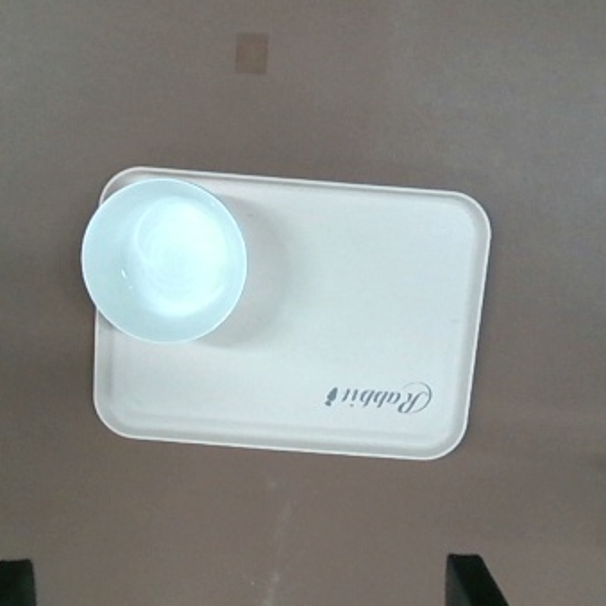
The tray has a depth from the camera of 56.4 centimeters.
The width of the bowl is 11.9 centimeters.
